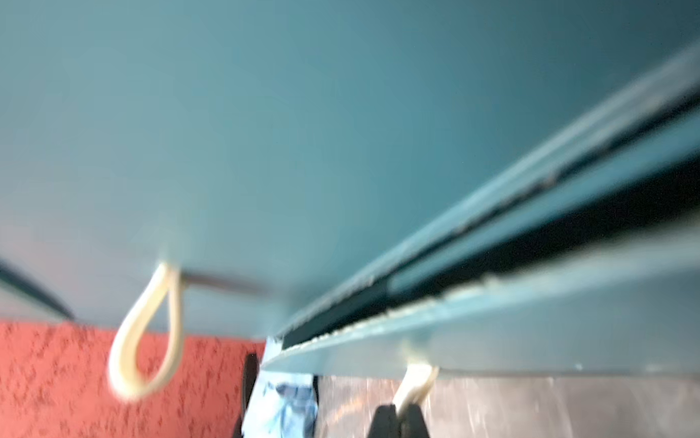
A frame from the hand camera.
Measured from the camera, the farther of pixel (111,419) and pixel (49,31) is pixel (111,419).
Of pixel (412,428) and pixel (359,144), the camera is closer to pixel (359,144).
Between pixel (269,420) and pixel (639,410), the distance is 11.3 in.
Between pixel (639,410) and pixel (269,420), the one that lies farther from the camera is pixel (269,420).
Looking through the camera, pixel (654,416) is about 2.9 in away.
